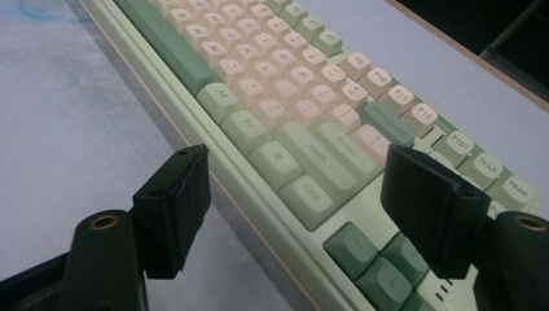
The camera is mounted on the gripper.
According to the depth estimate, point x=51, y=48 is 18 cm from the camera.
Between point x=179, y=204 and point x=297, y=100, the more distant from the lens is point x=297, y=100.
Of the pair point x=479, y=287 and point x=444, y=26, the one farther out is point x=444, y=26.
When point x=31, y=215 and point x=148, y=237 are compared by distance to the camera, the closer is point x=148, y=237.
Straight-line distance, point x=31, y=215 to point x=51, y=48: 12 cm.
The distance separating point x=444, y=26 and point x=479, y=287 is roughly 178 cm.
